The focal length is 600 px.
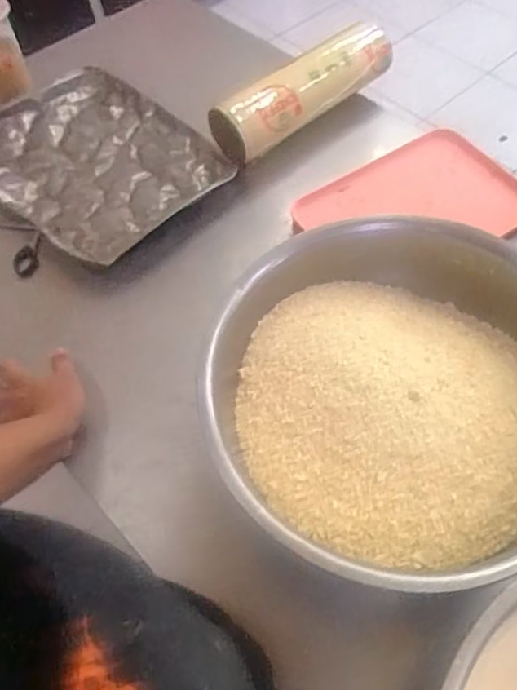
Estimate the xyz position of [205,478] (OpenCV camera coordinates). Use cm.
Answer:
(-5.3, 14.0, 65.6)

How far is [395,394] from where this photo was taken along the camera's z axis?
0.572m

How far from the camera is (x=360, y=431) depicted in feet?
1.867

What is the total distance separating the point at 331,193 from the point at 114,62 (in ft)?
2.305

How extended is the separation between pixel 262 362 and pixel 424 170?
430mm

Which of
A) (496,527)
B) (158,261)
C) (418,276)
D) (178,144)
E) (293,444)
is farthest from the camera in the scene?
(178,144)

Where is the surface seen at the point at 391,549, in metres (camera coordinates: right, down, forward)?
(0.122, 0.183, 0.540)

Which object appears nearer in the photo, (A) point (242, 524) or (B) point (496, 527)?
(B) point (496, 527)

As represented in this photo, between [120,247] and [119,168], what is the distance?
0.572 feet

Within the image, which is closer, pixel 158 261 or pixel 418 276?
pixel 418 276

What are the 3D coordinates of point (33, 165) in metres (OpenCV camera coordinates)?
(-0.349, -0.285, 0.960)

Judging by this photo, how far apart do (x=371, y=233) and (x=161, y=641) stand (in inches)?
18.26

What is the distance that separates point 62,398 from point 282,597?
30.8cm

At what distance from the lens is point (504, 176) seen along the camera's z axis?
0.841m

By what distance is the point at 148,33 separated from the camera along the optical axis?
1.245 metres

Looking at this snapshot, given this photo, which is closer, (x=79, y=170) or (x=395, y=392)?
(x=395, y=392)

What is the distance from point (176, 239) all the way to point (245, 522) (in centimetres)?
40.5

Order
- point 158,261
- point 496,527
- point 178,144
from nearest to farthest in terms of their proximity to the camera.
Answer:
1. point 496,527
2. point 158,261
3. point 178,144

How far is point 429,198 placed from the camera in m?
0.857

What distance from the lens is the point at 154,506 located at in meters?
0.651

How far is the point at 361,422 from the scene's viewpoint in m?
0.571

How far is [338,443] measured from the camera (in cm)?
57.3

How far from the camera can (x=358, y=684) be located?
0.545 m
